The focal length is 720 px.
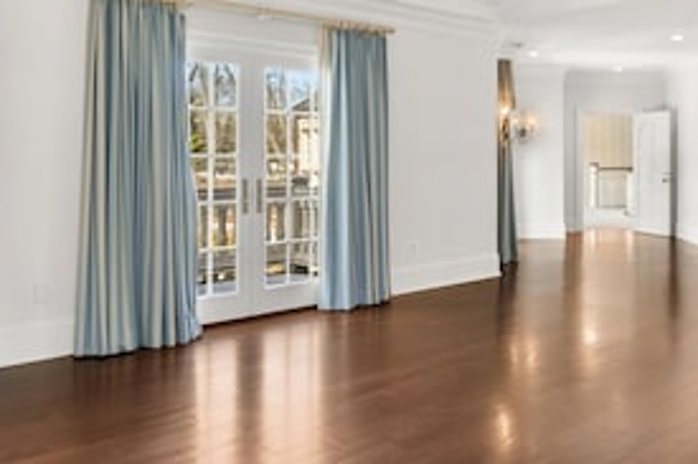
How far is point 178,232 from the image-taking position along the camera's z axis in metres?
5.66

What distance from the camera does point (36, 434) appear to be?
13.0 feet

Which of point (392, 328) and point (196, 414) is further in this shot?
point (392, 328)

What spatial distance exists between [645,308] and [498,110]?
332 centimetres

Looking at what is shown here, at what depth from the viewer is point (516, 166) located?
11.3m

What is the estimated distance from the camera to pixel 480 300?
673cm

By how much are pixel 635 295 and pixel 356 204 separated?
280 cm

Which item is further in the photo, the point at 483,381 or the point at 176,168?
the point at 176,168

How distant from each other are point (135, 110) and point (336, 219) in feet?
6.30

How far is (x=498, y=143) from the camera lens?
8.38m

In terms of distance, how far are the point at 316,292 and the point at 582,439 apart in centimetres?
374

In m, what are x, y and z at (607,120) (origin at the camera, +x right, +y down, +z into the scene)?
(4.98, -2.14, 12.96)

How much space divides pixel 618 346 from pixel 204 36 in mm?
3956

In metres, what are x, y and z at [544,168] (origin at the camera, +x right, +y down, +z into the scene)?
(3.21, -1.04, 11.23)

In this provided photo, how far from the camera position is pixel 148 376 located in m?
4.86

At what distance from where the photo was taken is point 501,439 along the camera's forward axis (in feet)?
11.2

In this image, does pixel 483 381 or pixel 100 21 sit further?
pixel 100 21

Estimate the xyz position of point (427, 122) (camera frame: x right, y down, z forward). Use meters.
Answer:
(0.85, -1.12, 7.28)

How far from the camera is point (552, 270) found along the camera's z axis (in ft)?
27.1

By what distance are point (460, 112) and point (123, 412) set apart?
4634 mm

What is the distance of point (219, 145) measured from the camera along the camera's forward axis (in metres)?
6.12
